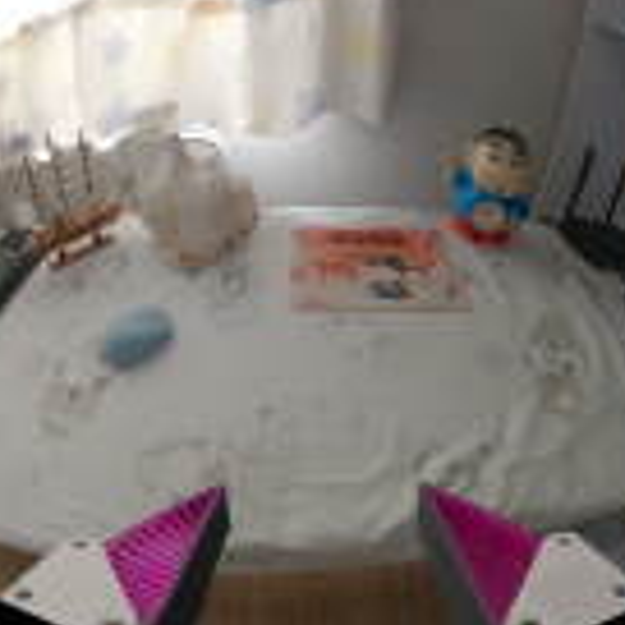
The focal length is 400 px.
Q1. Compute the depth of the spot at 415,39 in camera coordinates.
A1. roughly 66.4 cm

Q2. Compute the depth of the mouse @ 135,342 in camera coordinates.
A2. roughly 45.2 cm

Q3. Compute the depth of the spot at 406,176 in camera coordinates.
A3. roughly 92.2 cm

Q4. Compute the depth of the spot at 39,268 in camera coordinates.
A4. roughly 58.2 cm

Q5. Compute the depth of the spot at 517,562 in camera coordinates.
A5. roughly 8.3 cm

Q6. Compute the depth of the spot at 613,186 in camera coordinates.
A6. roughly 85.3 cm

